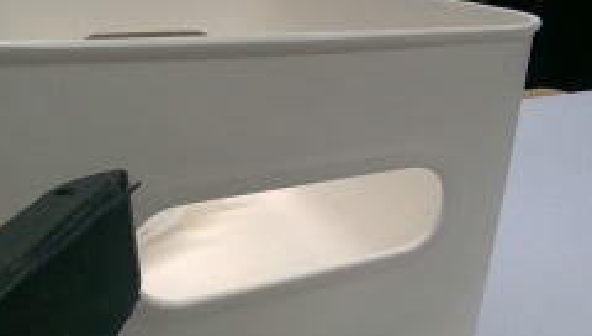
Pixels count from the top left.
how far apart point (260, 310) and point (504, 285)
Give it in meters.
0.188
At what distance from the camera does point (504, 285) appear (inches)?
11.1
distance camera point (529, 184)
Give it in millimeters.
404
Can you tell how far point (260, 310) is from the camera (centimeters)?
14.2
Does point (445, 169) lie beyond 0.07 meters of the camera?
yes
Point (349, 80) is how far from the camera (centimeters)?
12.5
